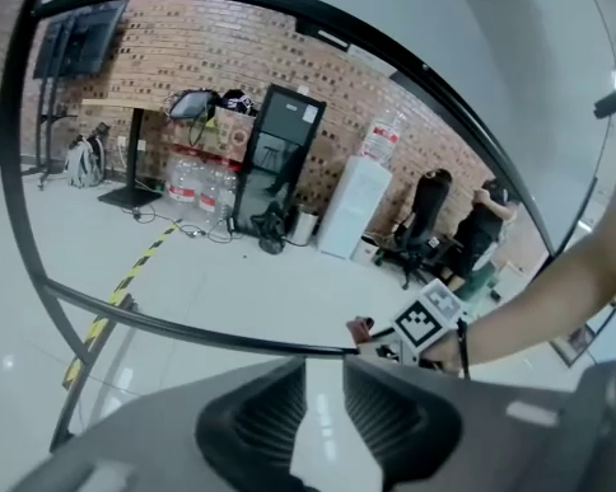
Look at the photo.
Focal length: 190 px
What is the depth value of the surface at (477,215)? 1.32 m
Could you estimate how far the surface at (439,206) is from the camera? 1.34 m
Is the surface at (214,174) farther from the camera than the surface at (317,155), or is it the other way around? the surface at (317,155)
